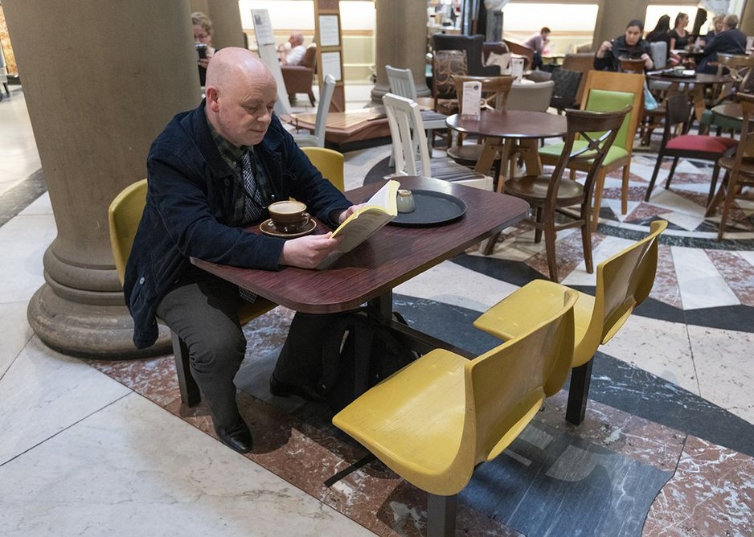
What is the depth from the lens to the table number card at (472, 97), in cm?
397.7
